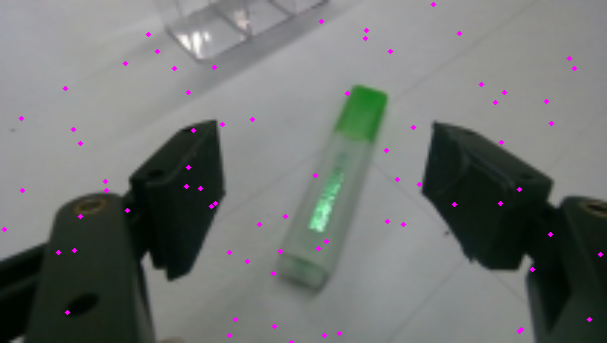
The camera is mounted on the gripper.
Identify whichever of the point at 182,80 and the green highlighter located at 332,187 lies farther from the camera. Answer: the point at 182,80
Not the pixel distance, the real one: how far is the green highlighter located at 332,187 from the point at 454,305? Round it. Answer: approx. 8 cm
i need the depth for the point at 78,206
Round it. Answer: approx. 7 cm
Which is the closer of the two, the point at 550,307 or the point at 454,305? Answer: the point at 550,307
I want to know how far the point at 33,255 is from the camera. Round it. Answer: approx. 7 cm
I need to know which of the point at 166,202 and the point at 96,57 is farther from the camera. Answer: the point at 96,57
